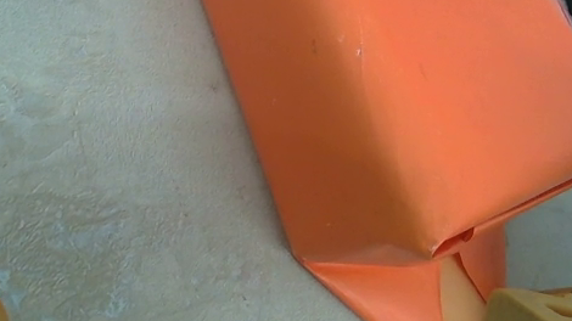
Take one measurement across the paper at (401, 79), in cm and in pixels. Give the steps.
Actual size ≈ 15.0 cm
Opposite edges: (251, 134), (568, 19)
Size in pixels = √((568 − 251)² + (134 − 19)²) = 337 px
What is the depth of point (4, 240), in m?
0.152
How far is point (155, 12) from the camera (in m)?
0.208
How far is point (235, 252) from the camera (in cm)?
18.5
